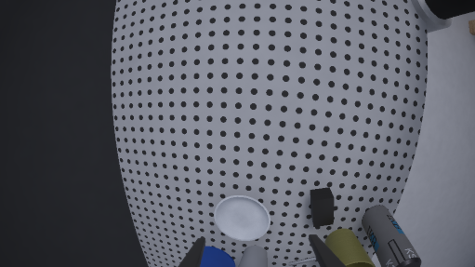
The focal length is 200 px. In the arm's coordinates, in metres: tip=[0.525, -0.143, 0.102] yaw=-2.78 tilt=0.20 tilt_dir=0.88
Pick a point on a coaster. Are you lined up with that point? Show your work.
Coaster: pixel (217, 262)
Going straight down, the gripper lands at: (269, 166)
Error right in the picture: about -0.097 m
Error up in the picture: about -0.221 m
Picture right, in the arm's axes = (cos(yaw), sin(yaw)) = (cos(-2.78), sin(-2.78)) = (-0.935, -0.354)
Picture up, in the arm's axes = (-sin(yaw), cos(yaw)) = (0.354, -0.935)
Move = error right * picture right + error up * picture up = -0.097 * (-0.935, -0.354) + (-0.221) * (0.354, -0.935) = (0.012, 0.241) m
Target = tip + move = (0.525, -0.143) + (0.012, 0.241) = (0.537, 0.098) m
Distance to move = sqrt(0.012^2 + 0.241^2) = 0.241 m
Lined up (within 0.02 m)? 0.241 >= 0.02, so no
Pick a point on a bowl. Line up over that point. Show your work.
Bowl: pixel (242, 218)
Going straight down, the gripper lands at: (269, 166)
Error right in the picture: about -0.041 m
Error up in the picture: about -0.094 m
Picture right, in the arm's axes = (cos(yaw), sin(yaw)) = (cos(-2.78), sin(-2.78)) = (-0.935, -0.354)
Picture up, in the arm's axes = (-sin(yaw), cos(yaw)) = (0.354, -0.935)
Move = error right * picture right + error up * picture up = -0.041 * (-0.935, -0.354) + (-0.094) * (0.354, -0.935) = (0.005, 0.102) m
Target = tip + move = (0.525, -0.143) + (0.005, 0.102) = (0.530, -0.041) m
Distance to move = sqrt(0.005^2 + 0.102^2) = 0.102 m
Already lined up (within 0.02 m)? 0.102 >= 0.02, so no
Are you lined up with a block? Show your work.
Block: pixel (322, 206)
Going straight down, the gripper lands at: (269, 166)
Error right in the picture: about 0.080 m
Error up in the picture: about -0.045 m
Picture right, in the arm's axes = (cos(yaw), sin(yaw)) = (cos(-2.78), sin(-2.78)) = (-0.935, -0.354)
Picture up, in the arm's axes = (-sin(yaw), cos(yaw)) = (0.354, -0.935)
Move = error right * picture right + error up * picture up = 0.080 * (-0.935, -0.354) + (-0.045) * (0.354, -0.935) = (-0.091, 0.014) m
Target = tip + move = (0.525, -0.143) + (-0.091, 0.014) = (0.434, -0.129) m
Distance to move = sqrt((-0.091)^2 + 0.014^2) = 0.092 m
Lined up (within 0.02 m)? 0.092 >= 0.02, so no
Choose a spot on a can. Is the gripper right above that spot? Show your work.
Can: pixel (390, 246)
Going straight down, the gripper lands at: (269, 166)
Error right in the picture: about 0.175 m
Error up in the picture: about -0.067 m
Picture right, in the arm's axes = (cos(yaw), sin(yaw)) = (cos(-2.78), sin(-2.78)) = (-0.935, -0.354)
Picture up, in the arm's axes = (-sin(yaw), cos(yaw)) = (0.354, -0.935)
Move = error right * picture right + error up * picture up = 0.175 * (-0.935, -0.354) + (-0.067) * (0.354, -0.935) = (-0.187, 0.001) m
Target = tip + move = (0.525, -0.143) + (-0.187, 0.001) = (0.338, -0.142) m
Distance to move = sqrt((-0.187)^2 + 0.001^2) = 0.187 m
Lined up (within 0.02 m)? 0.187 >= 0.02, so no
